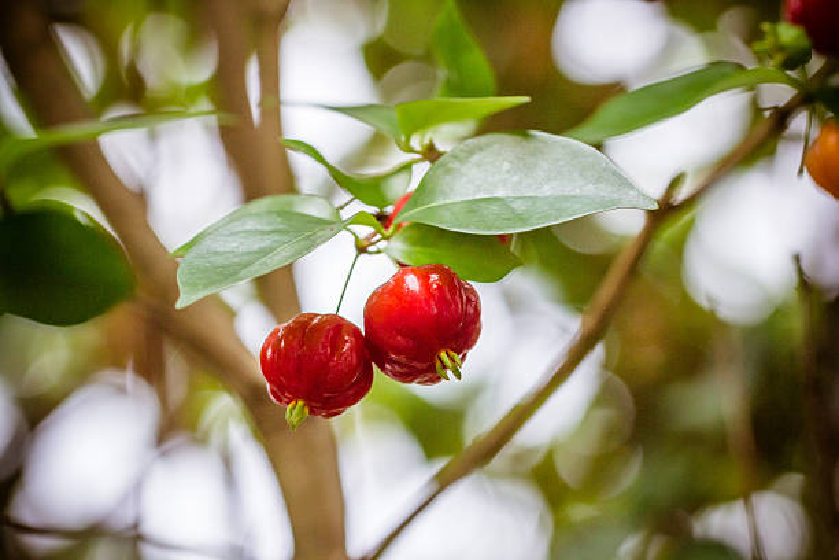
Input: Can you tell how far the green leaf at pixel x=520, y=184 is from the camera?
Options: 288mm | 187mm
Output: 187mm
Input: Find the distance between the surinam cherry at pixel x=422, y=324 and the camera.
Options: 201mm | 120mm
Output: 201mm
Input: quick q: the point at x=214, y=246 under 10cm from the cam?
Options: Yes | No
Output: No
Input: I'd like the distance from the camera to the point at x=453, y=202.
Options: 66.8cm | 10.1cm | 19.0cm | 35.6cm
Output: 19.0cm
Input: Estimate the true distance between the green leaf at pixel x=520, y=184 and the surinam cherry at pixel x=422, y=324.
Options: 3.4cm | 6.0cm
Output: 3.4cm
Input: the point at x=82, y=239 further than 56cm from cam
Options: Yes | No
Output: No
